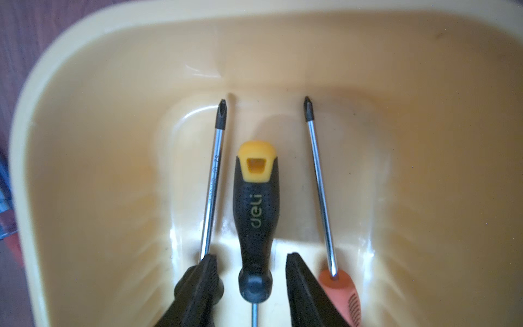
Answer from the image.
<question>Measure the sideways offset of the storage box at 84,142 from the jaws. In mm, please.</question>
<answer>66 mm left</answer>
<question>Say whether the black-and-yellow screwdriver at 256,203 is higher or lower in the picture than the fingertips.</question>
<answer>higher</answer>
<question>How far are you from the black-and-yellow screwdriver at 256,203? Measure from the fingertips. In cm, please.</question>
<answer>3.3 cm</answer>
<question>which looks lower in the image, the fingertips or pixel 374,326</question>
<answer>pixel 374,326</answer>
